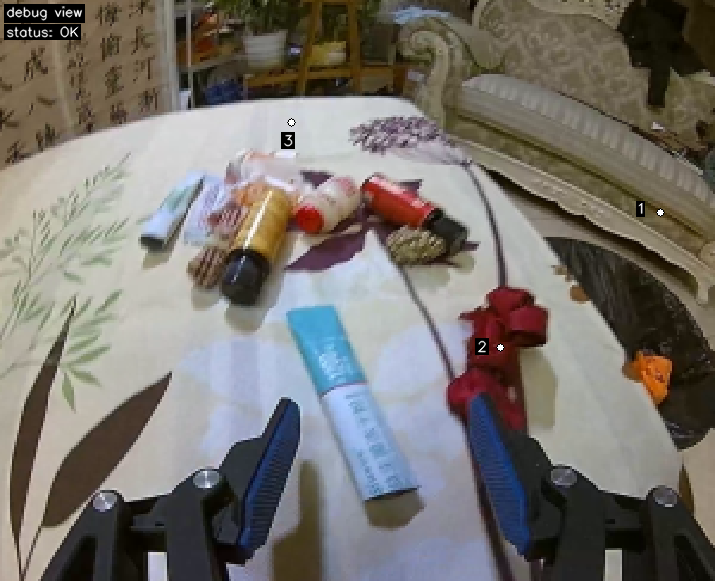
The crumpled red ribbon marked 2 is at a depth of 13.8 centimeters.
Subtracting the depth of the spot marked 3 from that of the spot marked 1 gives 78.3 centimeters.
